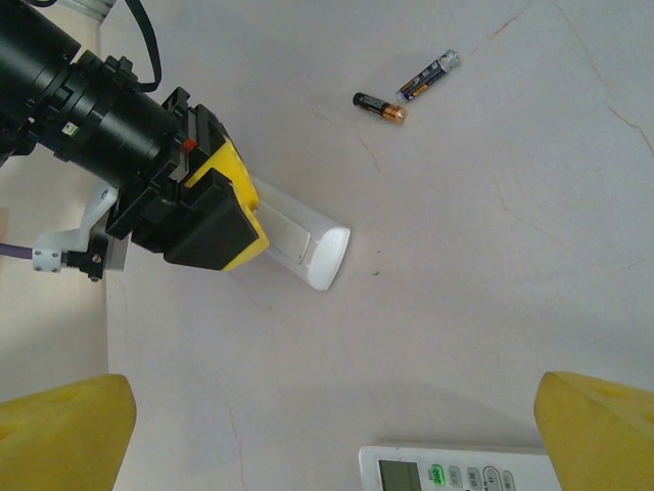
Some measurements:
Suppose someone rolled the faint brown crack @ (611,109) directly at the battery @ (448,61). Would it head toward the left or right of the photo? left
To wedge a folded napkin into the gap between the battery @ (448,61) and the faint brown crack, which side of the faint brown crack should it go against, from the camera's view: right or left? left
